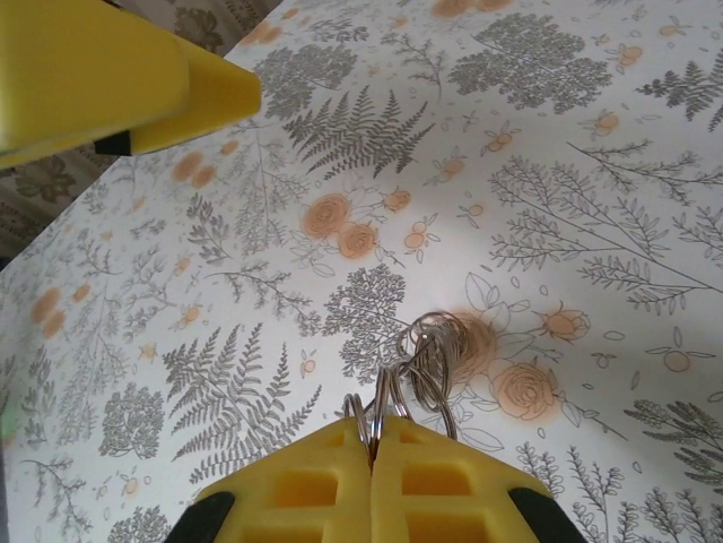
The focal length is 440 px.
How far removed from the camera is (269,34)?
0.538 m

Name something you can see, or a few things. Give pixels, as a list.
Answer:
- small metal rings [433,353]

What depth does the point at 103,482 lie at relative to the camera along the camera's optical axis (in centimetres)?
29.6

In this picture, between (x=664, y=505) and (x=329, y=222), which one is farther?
(x=329, y=222)

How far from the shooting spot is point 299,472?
7.1 cm

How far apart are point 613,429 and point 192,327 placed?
11.06 inches

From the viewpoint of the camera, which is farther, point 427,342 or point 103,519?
point 103,519

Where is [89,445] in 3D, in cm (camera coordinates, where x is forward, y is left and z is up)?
(31.9, 20.1, -12.7)

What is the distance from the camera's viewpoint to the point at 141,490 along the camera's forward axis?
0.914 ft

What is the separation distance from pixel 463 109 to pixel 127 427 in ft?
1.100

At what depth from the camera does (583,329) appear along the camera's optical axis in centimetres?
21.3

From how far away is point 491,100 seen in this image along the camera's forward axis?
1.039 feet

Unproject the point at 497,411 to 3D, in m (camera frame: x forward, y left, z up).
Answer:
(0.211, -0.064, -0.067)

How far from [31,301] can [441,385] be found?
0.462m

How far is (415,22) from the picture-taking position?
41.2 cm

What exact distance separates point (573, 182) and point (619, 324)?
0.090 meters

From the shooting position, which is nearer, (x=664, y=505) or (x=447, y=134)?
(x=664, y=505)

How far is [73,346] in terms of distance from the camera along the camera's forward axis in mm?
390
